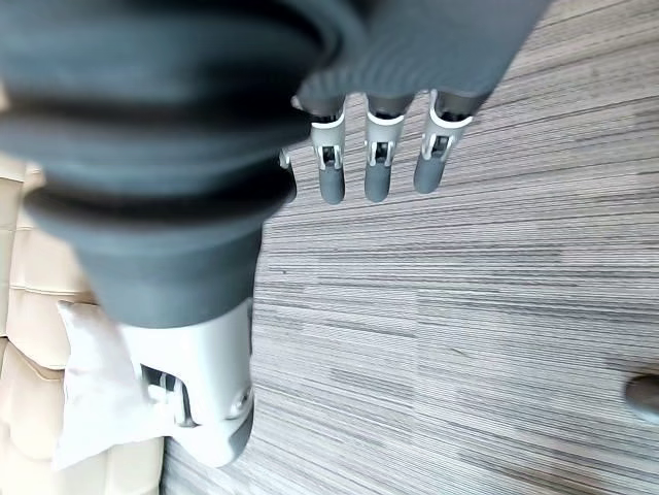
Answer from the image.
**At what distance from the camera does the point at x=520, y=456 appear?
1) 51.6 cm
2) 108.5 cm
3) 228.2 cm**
1)

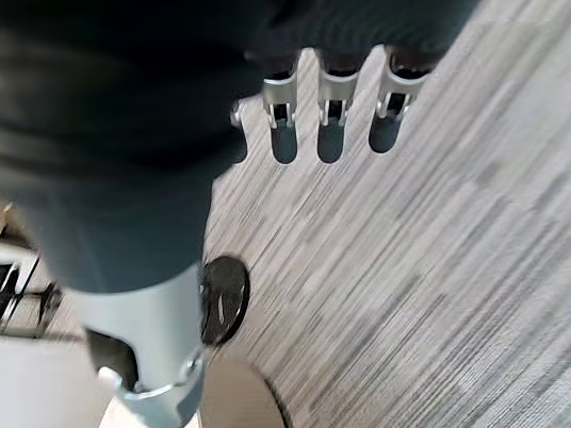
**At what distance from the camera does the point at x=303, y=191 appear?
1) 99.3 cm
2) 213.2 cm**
1)

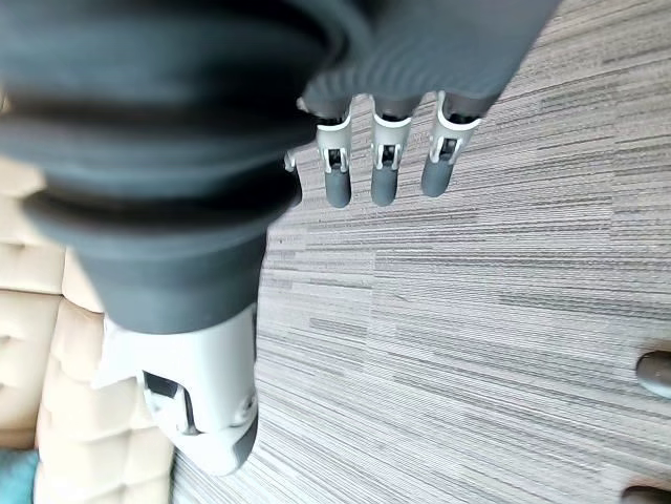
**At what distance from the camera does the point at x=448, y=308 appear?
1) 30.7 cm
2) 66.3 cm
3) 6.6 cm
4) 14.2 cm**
2)

